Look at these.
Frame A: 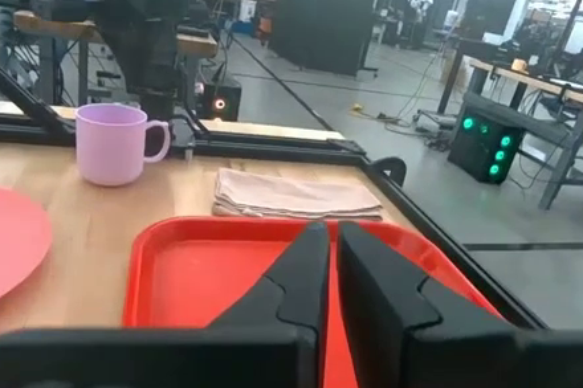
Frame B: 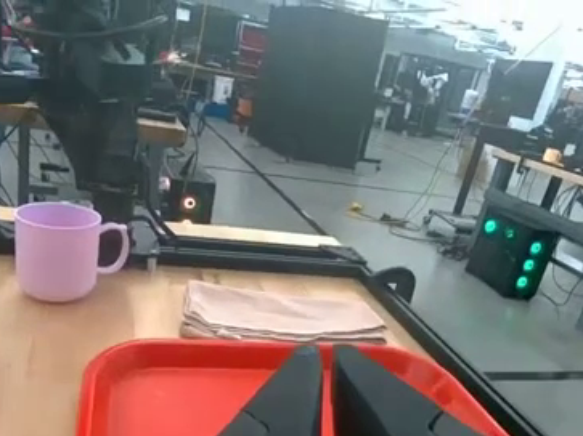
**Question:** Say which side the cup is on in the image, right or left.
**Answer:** Left

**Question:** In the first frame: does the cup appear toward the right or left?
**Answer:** Left

